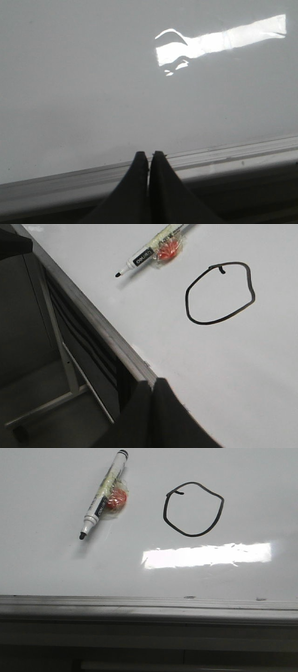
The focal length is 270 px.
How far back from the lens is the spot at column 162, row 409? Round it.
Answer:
9 cm
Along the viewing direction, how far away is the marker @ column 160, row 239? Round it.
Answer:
34 cm
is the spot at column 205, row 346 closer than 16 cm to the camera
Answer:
No
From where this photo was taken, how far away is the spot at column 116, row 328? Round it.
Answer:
35 cm
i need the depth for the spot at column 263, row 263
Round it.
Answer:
28 cm
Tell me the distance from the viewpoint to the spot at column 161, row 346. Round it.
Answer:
31 cm
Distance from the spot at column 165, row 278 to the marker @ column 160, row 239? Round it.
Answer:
5 cm
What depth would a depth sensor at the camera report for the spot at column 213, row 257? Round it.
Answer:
32 cm
